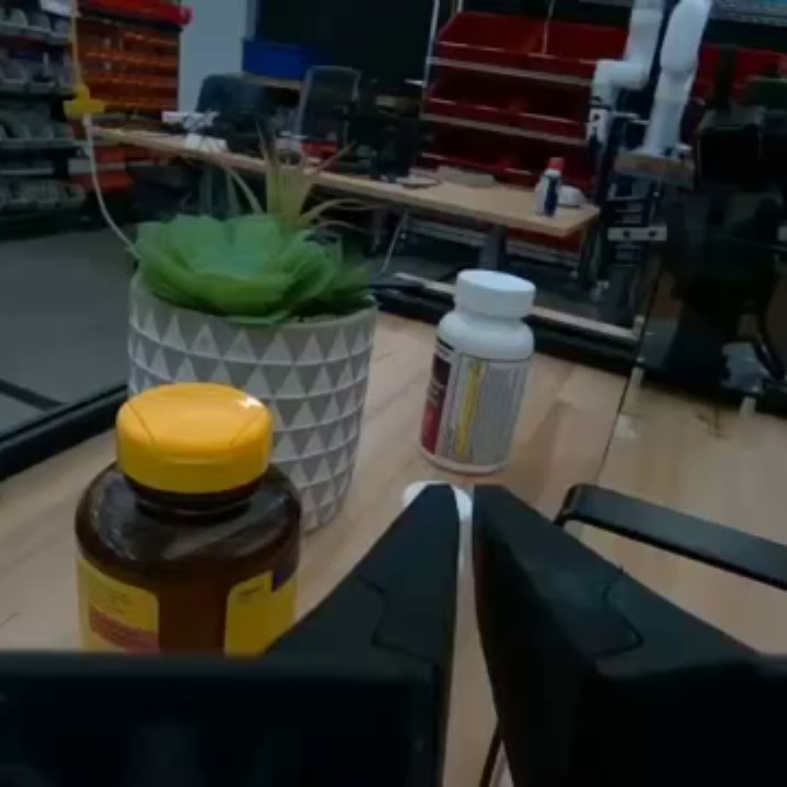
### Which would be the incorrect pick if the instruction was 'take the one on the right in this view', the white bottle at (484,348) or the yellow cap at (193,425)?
the yellow cap

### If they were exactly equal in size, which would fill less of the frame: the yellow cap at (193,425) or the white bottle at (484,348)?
the white bottle

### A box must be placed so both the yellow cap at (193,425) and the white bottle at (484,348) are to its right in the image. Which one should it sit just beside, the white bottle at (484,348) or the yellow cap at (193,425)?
the yellow cap

